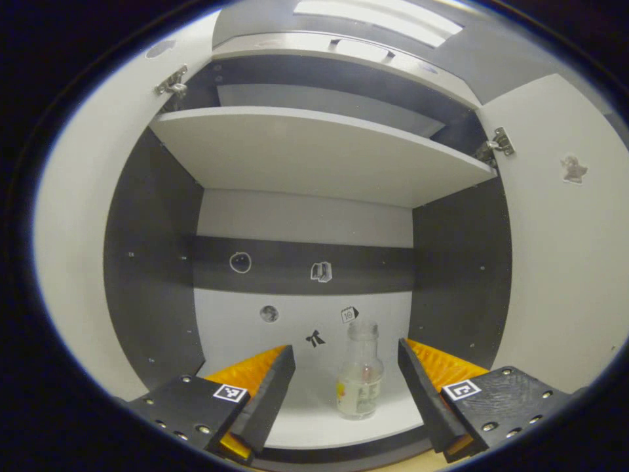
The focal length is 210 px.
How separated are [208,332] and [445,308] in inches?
19.81

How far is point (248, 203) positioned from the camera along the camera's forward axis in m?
0.42

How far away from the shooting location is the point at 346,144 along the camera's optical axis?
9.25 inches

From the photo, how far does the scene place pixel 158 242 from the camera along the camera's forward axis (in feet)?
0.82

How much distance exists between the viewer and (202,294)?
38.5cm

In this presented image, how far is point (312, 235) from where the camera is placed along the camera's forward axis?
0.43m

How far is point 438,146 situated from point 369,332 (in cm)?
28.1

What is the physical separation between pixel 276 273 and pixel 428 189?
1.150 ft

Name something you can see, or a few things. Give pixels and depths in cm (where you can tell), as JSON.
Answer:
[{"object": "back panel", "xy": [299, 321], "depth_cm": 40.9}, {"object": "clear bottle", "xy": [360, 380]}]

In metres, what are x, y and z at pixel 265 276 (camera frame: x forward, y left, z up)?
(0.411, 0.100, -0.093)

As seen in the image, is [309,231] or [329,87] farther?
[309,231]

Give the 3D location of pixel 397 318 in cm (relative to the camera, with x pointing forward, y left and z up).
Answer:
(43.5, -19.3, -22.6)

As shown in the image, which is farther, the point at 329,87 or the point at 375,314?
the point at 375,314

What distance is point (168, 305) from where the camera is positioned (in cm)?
26.8

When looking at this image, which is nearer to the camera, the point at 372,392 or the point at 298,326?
the point at 372,392

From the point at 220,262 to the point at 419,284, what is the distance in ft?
1.45

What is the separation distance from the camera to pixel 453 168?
0.25 meters

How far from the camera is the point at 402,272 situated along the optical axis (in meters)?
0.45
